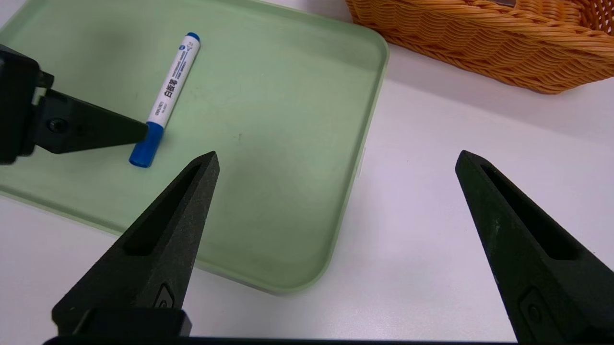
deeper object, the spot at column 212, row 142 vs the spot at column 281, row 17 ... The spot at column 281, row 17
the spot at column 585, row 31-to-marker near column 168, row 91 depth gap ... 5.8 centimetres
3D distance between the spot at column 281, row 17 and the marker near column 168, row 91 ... 14.9 centimetres
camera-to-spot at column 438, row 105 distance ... 30.3 centimetres
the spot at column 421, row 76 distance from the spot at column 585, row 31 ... 12.6 centimetres
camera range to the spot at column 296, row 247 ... 24.9 centimetres
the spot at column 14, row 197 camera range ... 25.7 centimetres
